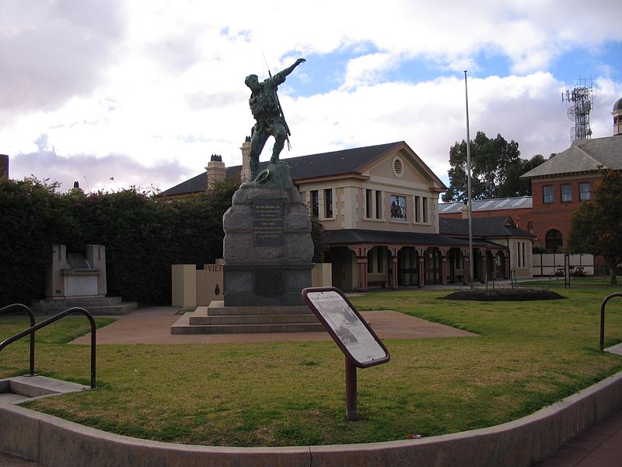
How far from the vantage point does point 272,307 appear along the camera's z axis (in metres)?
14.3

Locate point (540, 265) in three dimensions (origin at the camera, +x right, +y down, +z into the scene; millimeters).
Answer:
(21121, 2966, 59031)

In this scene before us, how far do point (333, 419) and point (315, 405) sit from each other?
50 cm

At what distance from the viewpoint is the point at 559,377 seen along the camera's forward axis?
301 inches

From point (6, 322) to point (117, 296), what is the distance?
27.2 feet

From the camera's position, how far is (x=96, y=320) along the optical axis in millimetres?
17281

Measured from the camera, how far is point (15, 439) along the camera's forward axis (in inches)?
230

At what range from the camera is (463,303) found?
2106cm

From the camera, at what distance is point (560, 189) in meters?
61.4

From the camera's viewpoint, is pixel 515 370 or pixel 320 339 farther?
pixel 320 339

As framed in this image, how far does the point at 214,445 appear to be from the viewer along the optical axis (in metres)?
4.98

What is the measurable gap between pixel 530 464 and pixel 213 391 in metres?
3.15

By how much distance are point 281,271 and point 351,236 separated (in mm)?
22873

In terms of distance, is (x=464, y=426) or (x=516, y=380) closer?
(x=464, y=426)

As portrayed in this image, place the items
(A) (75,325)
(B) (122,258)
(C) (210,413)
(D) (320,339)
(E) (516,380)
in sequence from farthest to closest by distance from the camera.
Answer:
1. (B) (122,258)
2. (A) (75,325)
3. (D) (320,339)
4. (E) (516,380)
5. (C) (210,413)

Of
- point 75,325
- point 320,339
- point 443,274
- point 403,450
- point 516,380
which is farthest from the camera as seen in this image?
point 443,274

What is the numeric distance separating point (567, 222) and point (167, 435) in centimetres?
6117

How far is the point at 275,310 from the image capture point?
14.3 metres

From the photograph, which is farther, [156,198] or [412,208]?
[412,208]

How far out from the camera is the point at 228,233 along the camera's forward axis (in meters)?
14.9

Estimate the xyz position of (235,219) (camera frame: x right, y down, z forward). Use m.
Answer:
(-1.76, -0.33, 14.91)

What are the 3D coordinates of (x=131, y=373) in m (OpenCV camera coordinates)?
(-2.24, 1.74, 7.98)

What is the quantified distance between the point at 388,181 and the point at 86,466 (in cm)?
3785
